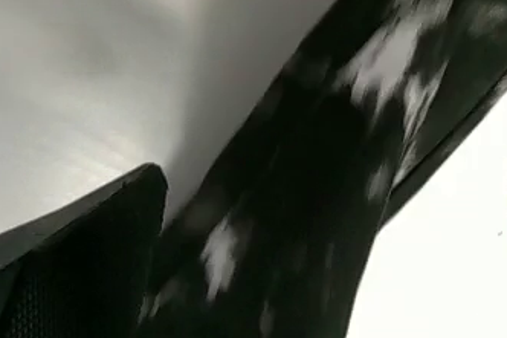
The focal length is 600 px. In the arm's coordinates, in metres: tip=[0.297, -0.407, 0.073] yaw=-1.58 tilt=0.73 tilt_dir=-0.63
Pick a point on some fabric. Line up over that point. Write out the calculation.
Fabric: pixel (316, 181)
Spot straight below the gripper: (258, 114)
Offset right in the image ≈ 0.010 m
Offset up in the image ≈ -0.017 m
Image right, in the arm's axes = (cos(yaw), sin(yaw)) = (cos(-1.58), sin(-1.58)) = (-0.009, -1.000)
Image up, in the arm's axes = (-sin(yaw), cos(yaw)) = (1.000, -0.009)
Move = offset right × image right + offset up × image up = 0.010 × (-0.009, -1.000) + (-0.017) × (1.000, -0.009) = (-0.017, -0.010) m
Goal = tip + move = (0.297, -0.407) + (-0.017, -0.010) = (0.280, -0.417) m
Distance to move = √((-0.017)² + (-0.010)²) = 0.01972 m
Lined up before moving (within 0.02 m)? 0.01972 < 0.02, so yes
